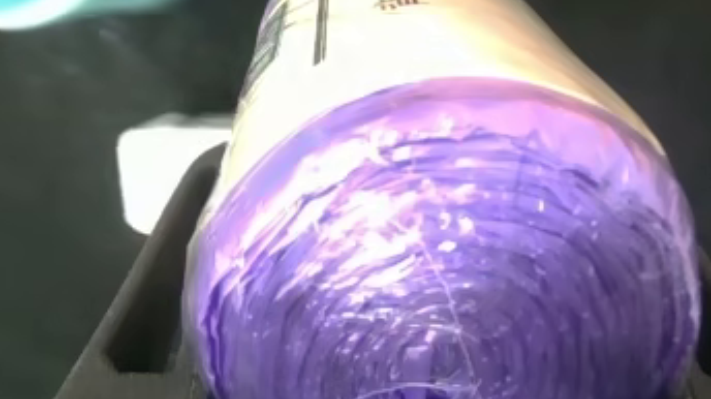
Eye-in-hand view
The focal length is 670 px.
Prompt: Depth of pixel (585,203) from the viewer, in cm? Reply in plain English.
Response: Measured from the camera, pixel (585,203) is 6.6 cm away.

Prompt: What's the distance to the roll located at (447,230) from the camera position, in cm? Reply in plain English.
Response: The roll located at (447,230) lies at roughly 6.5 cm from the camera.

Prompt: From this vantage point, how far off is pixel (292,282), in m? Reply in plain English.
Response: The estimated depth of pixel (292,282) from the camera is 0.068 m.

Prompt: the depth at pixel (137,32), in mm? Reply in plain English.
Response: Pixel (137,32) appears at a camera distance of 281 mm.

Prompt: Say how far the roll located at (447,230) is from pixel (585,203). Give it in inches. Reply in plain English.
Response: The vector from the roll located at (447,230) to pixel (585,203) has a length of 0.6 in.

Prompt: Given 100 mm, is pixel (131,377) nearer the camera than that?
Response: yep

